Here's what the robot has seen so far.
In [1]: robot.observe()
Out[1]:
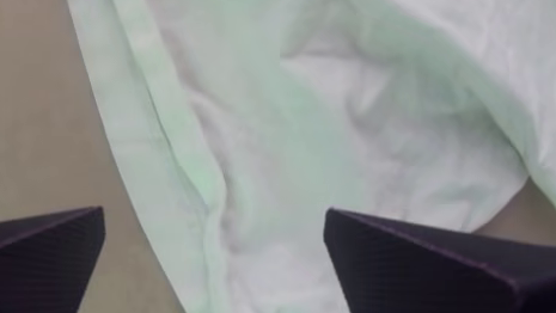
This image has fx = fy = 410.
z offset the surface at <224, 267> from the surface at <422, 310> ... 14.5 cm
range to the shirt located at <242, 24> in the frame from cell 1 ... 22.4 cm
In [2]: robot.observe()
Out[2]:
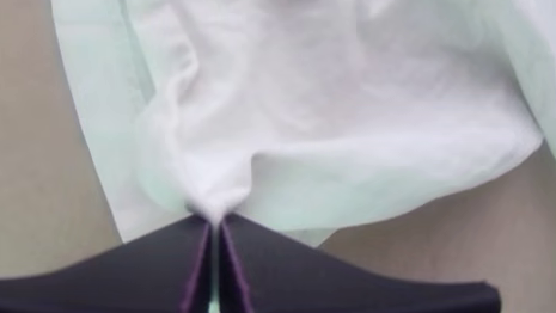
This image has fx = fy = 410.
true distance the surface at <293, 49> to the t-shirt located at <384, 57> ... 5.1 cm
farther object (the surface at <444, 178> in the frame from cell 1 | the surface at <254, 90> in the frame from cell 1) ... The surface at <444, 178> in the frame from cell 1
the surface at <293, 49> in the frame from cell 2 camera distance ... 17.8 cm
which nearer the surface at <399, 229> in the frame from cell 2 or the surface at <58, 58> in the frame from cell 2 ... The surface at <58, 58> in the frame from cell 2
